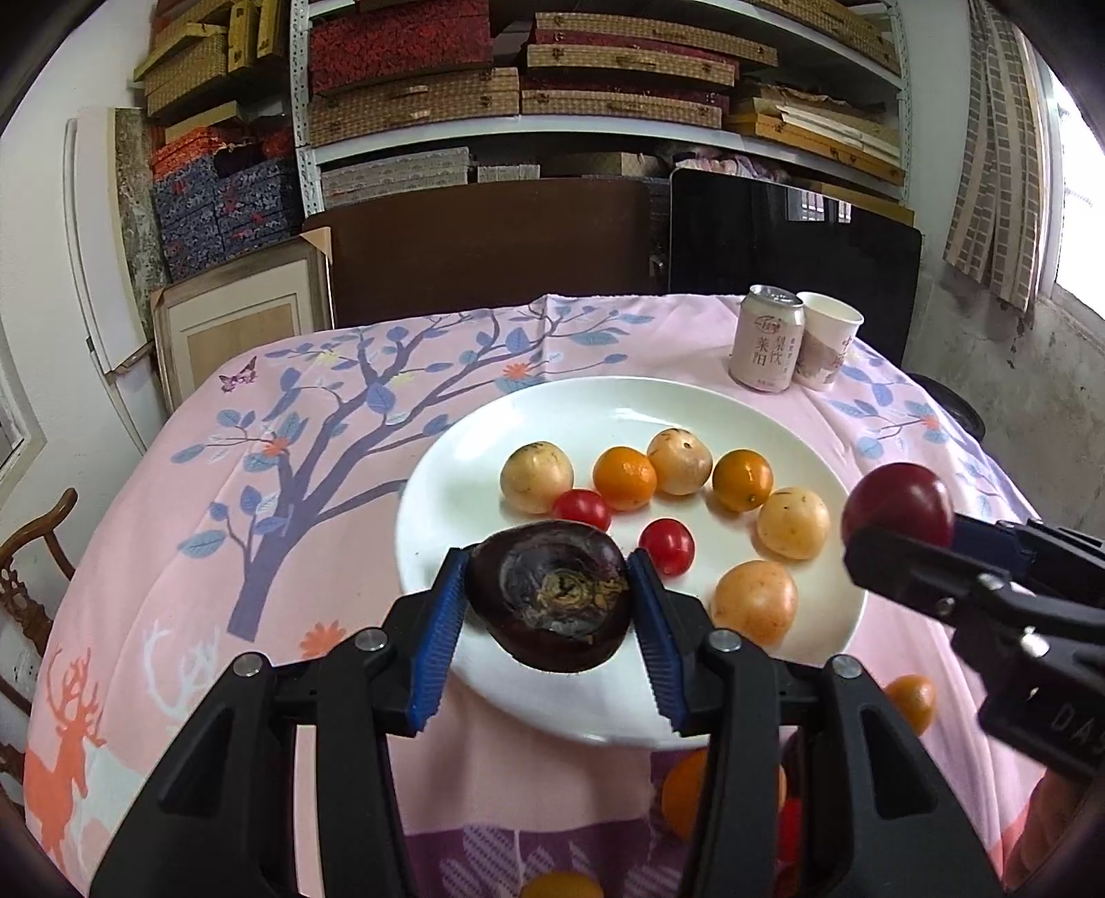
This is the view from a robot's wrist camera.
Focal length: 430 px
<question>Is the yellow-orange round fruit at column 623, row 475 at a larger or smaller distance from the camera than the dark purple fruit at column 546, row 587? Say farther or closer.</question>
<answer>farther</answer>
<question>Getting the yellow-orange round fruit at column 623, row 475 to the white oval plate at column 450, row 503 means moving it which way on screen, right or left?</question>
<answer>left</answer>
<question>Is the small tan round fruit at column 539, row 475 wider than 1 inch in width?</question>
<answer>yes</answer>
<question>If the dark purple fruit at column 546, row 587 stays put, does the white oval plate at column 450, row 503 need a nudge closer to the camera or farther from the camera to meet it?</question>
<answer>closer</answer>
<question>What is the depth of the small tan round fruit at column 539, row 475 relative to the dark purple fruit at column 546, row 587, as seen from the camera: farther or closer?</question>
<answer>farther</answer>
